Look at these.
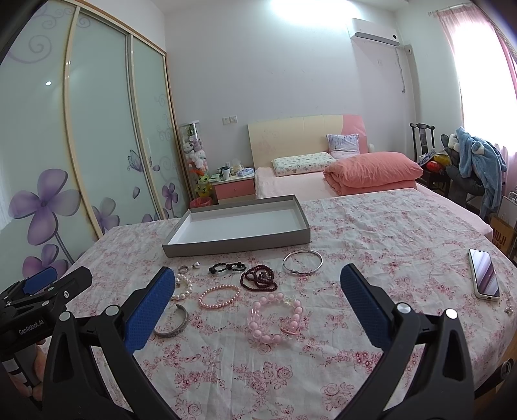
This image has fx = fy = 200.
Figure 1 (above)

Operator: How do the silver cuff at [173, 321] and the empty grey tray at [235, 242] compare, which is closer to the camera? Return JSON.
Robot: {"result": "silver cuff"}
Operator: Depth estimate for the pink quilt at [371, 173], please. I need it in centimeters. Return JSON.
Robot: {"result_cm": 117}
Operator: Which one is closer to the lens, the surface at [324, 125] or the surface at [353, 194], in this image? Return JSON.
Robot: {"result": "surface at [353, 194]"}
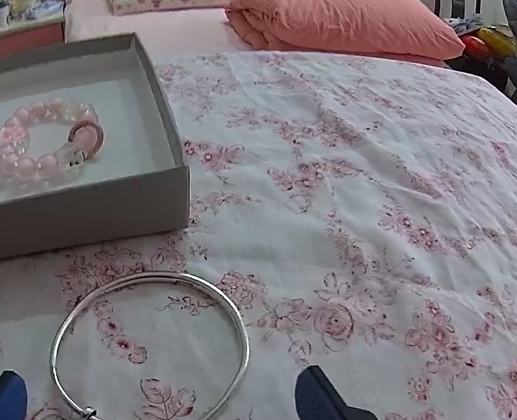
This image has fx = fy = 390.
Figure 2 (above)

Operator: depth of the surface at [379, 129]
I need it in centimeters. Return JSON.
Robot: {"result_cm": 27}
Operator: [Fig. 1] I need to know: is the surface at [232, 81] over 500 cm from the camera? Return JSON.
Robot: {"result": false}
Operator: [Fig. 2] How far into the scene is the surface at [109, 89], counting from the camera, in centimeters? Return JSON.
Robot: {"result_cm": 27}
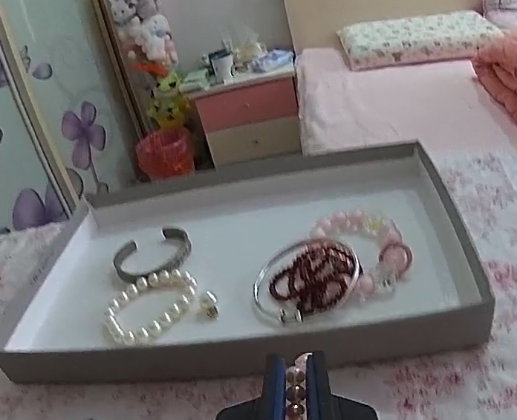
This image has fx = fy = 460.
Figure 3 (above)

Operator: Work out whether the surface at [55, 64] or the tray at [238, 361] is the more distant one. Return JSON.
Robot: {"result": "surface at [55, 64]"}
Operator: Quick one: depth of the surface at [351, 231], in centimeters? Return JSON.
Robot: {"result_cm": 34}
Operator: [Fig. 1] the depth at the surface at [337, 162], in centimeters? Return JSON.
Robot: {"result_cm": 142}
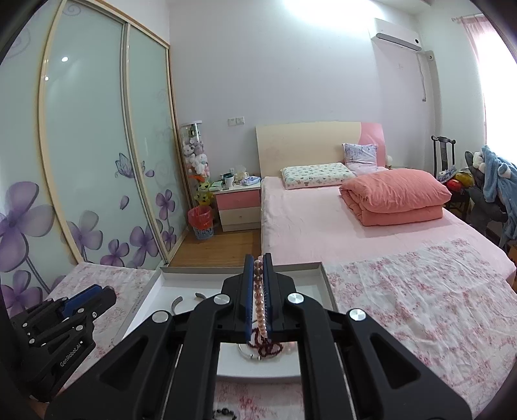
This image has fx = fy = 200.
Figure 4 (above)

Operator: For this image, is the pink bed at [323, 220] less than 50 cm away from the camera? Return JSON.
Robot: {"result": false}
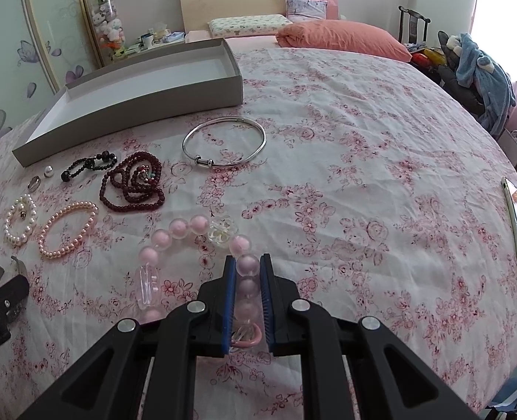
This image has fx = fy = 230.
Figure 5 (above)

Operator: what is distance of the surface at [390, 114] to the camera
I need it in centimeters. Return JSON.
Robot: {"result_cm": 23}
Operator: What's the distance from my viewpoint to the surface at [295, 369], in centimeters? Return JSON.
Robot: {"result_cm": 10}
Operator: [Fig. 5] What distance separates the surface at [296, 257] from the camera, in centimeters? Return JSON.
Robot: {"result_cm": 13}
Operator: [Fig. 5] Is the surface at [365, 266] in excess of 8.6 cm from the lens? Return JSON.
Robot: {"result": true}
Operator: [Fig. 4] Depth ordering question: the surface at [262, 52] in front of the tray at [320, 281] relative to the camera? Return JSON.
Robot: {"result": false}
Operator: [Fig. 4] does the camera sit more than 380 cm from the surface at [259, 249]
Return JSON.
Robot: {"result": false}
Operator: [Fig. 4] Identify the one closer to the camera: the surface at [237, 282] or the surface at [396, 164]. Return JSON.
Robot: {"result": "surface at [237, 282]"}
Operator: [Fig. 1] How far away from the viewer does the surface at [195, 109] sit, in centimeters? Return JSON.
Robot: {"result_cm": 214}
